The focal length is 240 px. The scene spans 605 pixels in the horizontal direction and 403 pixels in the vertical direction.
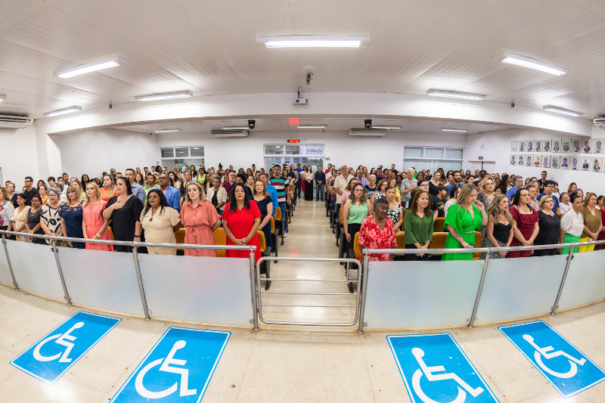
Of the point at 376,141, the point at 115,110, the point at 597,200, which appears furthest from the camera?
the point at 376,141

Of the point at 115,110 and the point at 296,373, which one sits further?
the point at 115,110

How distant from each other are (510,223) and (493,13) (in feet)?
8.56

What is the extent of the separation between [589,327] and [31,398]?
5790 mm

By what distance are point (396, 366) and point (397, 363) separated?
4 cm

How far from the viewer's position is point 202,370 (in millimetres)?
2305

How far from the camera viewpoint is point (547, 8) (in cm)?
260

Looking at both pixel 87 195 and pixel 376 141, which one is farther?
pixel 376 141

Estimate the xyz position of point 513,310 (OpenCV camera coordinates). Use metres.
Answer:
(2.56, 1.32, 2.95)

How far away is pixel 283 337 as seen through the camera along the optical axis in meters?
2.74

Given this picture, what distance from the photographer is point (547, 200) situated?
3576 millimetres

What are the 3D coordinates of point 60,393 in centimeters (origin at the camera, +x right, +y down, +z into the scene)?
(-208, 166, 210)

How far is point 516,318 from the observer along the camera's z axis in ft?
9.88

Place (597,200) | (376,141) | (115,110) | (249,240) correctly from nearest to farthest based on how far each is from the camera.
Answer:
(249,240)
(597,200)
(115,110)
(376,141)

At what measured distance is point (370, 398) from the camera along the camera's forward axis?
2.06 metres

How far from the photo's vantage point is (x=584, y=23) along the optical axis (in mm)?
2865

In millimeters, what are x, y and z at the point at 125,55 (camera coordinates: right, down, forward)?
(-2787, -2294, 3832)

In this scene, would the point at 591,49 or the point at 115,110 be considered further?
the point at 115,110

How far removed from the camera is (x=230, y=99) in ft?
20.5

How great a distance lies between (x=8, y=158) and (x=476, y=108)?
49.0 feet

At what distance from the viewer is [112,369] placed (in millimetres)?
2346

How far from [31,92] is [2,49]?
2854 mm

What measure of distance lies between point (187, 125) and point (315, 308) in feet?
35.4
